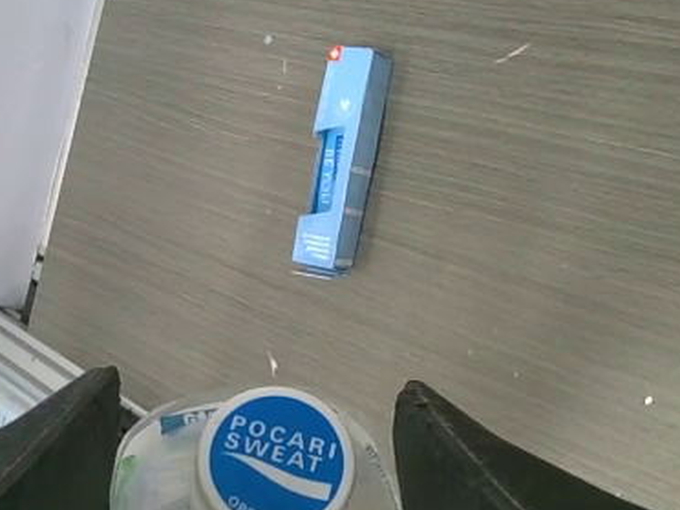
Name the smaller of the two real objects: the blue label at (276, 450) or the small blue box at (355, 90). -> The blue label
What should the robot do to move the small blue box at (355, 90) to where the blue label at (276, 450) is? Give the distances along the camera's left/right, up/down and forward/back. -> Left: 6.2 cm / down: 18.2 cm / back: 37.6 cm
